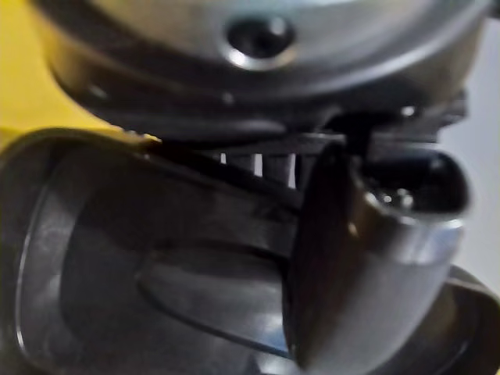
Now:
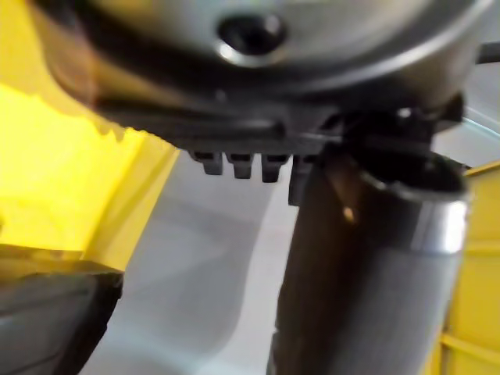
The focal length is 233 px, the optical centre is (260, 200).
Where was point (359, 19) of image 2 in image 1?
moved
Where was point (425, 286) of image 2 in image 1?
moved
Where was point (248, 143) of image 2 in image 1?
on the gripper
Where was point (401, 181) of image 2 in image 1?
on the gripper
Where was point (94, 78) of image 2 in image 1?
moved
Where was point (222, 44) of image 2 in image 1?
moved
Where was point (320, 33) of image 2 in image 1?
moved
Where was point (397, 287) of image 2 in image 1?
moved
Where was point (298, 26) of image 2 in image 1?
moved
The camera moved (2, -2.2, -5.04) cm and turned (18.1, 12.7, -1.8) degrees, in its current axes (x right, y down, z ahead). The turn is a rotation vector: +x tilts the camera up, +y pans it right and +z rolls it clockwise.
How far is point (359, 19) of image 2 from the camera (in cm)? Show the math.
In image 1: it moved, so can't triangulate
Estimated depth ≈ 3.6 cm
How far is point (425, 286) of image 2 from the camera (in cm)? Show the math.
In image 1: it moved, so can't triangulate
Estimated depth ≈ 4.0 cm
